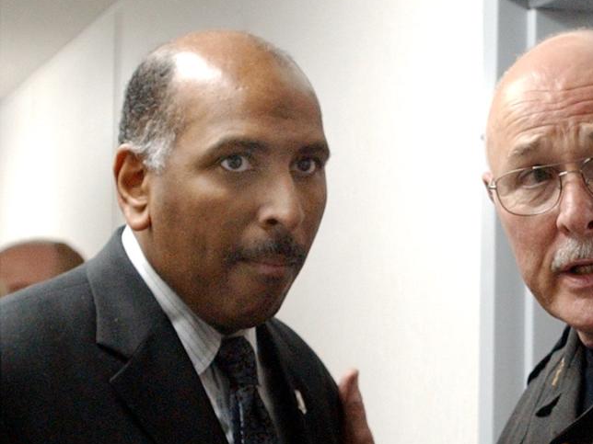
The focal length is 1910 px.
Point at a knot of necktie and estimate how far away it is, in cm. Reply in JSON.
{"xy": [238, 362], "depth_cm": 139.2}
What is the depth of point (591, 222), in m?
1.41
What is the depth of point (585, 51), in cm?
144.1
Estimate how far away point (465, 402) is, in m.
1.87
